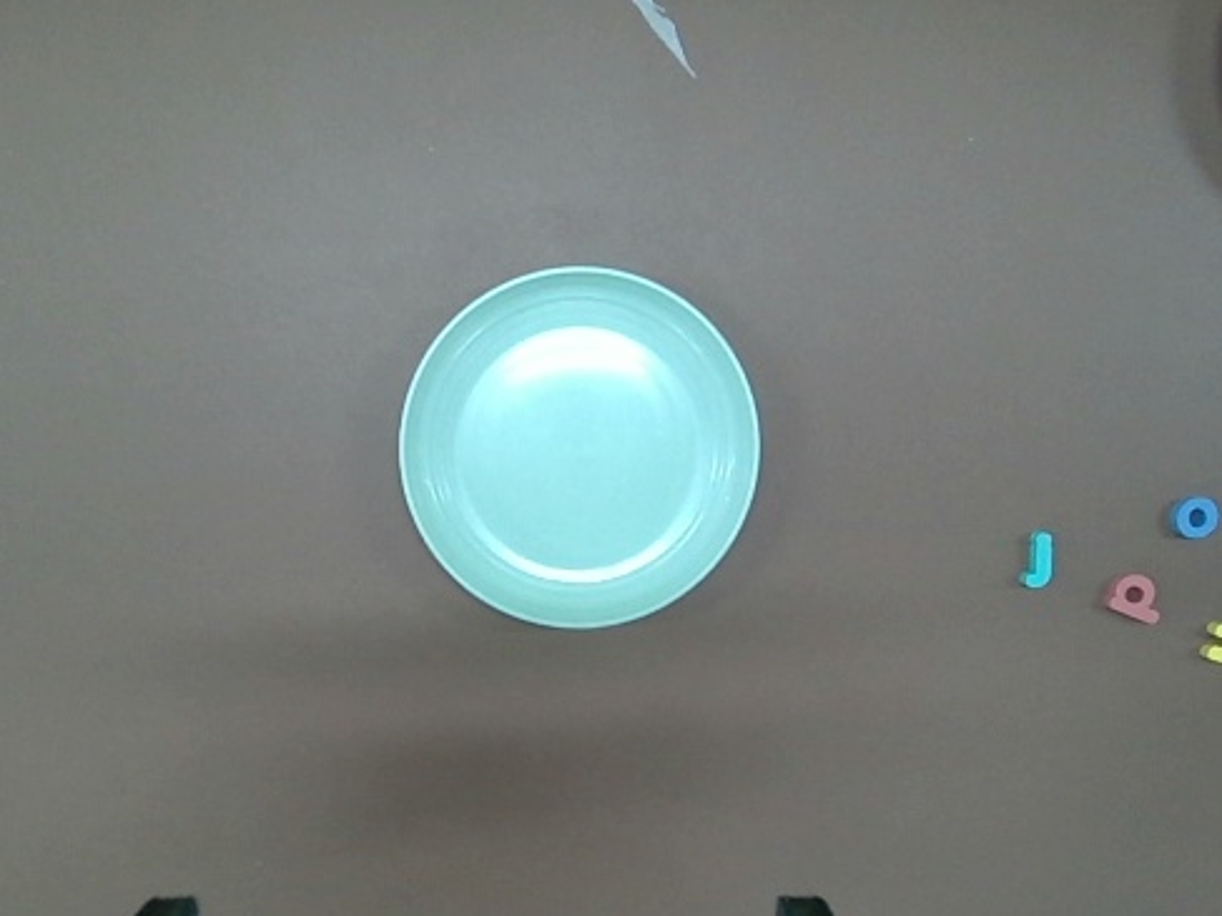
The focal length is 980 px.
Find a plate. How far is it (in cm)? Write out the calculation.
Pixel: (580, 440)
Edge pixels: (400, 446), (759, 446)
Size in the image = 759 - 400 = 359 px
Actual size: about 19.7 cm
Depth = focal length * actual size / size in the image = 980 * 19.7 / 359 = 53.8 cm
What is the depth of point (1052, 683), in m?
0.588
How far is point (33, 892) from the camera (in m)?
0.584
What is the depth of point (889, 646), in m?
0.581
